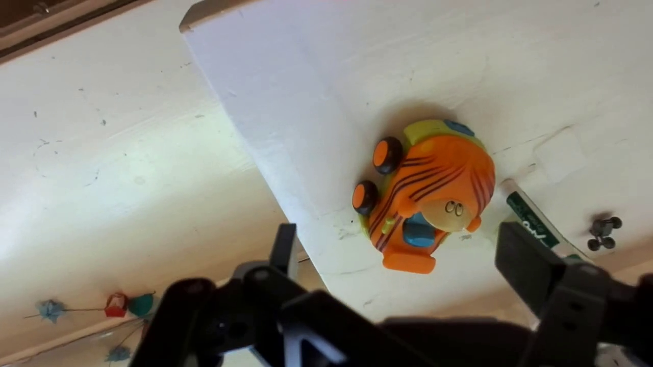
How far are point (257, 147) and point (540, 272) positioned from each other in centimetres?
20.9

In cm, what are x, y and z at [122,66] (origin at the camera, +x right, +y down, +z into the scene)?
(-23.7, -13.9, 43.0)

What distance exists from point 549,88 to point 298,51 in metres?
0.20

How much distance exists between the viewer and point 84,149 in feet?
1.59

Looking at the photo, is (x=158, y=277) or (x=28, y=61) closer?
(x=28, y=61)

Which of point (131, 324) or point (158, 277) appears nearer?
point (158, 277)

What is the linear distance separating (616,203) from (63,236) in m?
0.73

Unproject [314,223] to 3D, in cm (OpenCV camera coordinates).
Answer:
(-1.4, 3.4, 34.2)

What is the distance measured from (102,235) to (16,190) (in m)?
0.12

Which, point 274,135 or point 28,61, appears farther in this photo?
point 28,61

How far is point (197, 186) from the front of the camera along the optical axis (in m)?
0.55

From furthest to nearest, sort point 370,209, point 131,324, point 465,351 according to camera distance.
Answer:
1. point 131,324
2. point 370,209
3. point 465,351

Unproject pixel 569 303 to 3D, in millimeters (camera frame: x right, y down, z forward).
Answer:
(60, 29, 93)

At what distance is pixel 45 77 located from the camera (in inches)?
16.76

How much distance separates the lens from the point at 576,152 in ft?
1.11

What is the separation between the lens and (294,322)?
0.297 ft

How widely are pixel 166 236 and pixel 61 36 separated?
0.31m

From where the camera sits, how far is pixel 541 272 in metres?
0.13

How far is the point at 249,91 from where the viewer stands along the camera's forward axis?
25.5cm

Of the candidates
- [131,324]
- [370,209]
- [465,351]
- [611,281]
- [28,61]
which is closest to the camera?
[465,351]

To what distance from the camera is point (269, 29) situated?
0.23m

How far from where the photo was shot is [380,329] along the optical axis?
0.281ft

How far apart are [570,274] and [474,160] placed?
0.16 meters
